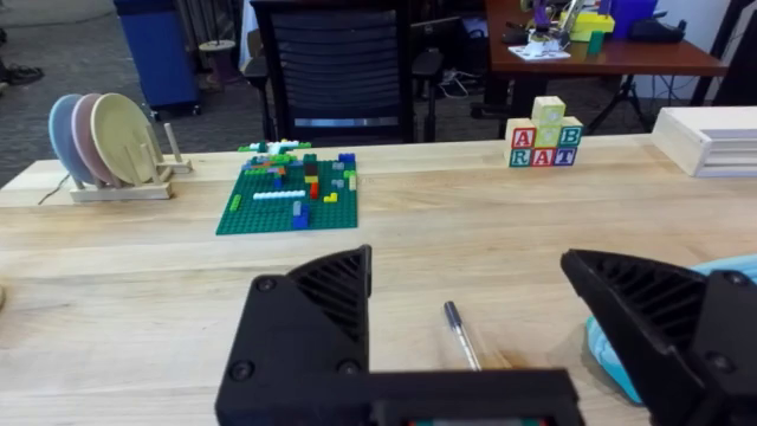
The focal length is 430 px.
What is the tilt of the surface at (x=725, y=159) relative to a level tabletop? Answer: Around 85°.
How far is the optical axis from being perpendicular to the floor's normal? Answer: Around 35°.
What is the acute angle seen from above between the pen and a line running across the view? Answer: Around 75°.
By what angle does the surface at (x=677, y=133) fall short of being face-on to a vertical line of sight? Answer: Around 89°.
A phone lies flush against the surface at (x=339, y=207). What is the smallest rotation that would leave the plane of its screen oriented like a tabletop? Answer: Around 3°.
